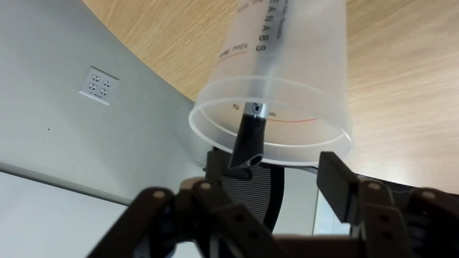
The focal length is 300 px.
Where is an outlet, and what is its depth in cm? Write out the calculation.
Location: (100, 85)
Edges: (94, 99), (105, 73)
Size in the image = √((105 − 94)² + (99 − 73)²) = 28 px
Physical size ≈ 11.9 cm
Distance = focal length × physical size ÷ size in the image = 300 × 11.9 ÷ 28 = 127.5 cm
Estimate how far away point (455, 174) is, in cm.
44.3
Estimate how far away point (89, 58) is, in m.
1.17
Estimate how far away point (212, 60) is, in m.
0.31
